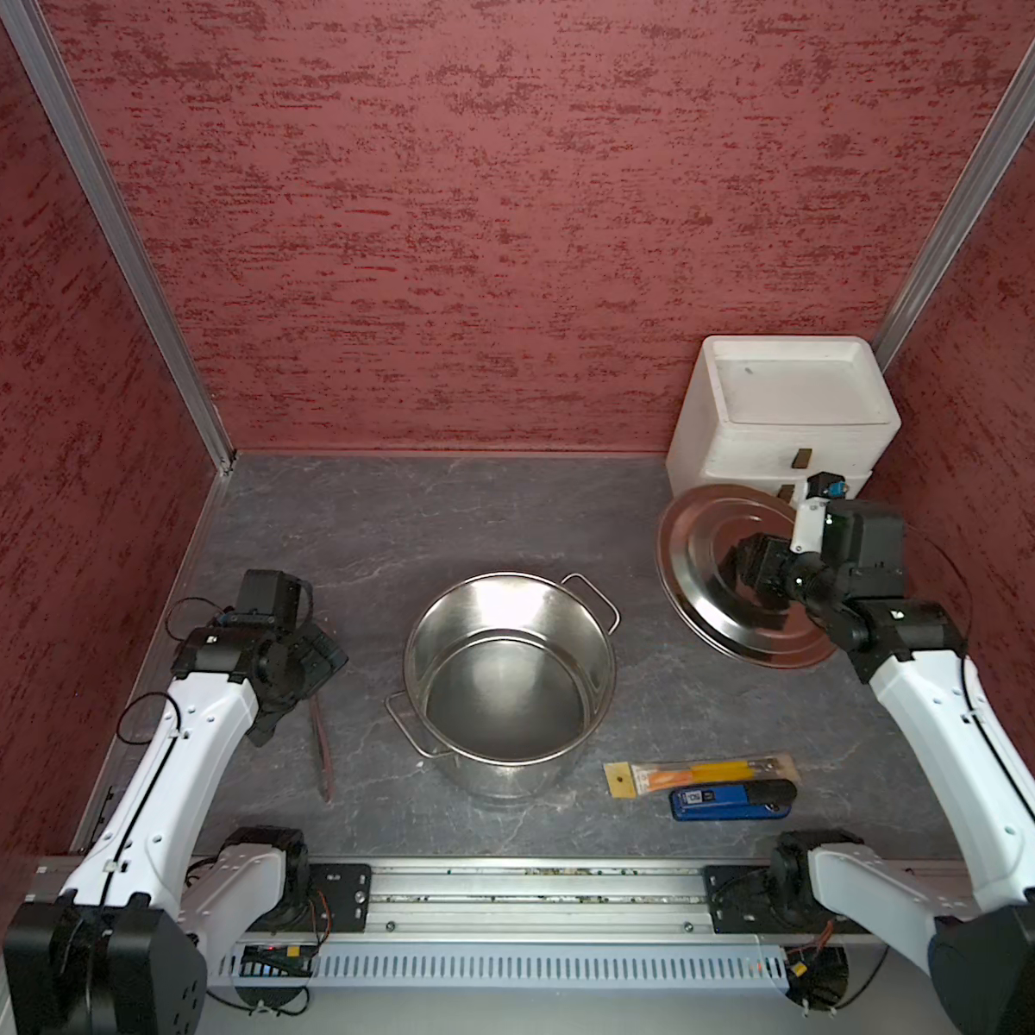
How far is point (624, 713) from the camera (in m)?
0.906
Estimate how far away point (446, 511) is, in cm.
115.6
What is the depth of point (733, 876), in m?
0.764
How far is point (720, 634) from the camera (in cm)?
75.0
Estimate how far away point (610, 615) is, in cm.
82.2
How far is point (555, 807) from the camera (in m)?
0.826
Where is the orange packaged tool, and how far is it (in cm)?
(625, 781), 83.5 cm
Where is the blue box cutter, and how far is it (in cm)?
(747, 799), 78.7 cm
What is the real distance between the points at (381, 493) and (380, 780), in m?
0.521
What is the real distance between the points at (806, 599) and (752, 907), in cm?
39.2
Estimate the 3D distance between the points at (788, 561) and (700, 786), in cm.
32.8
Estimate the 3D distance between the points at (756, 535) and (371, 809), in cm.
59.9
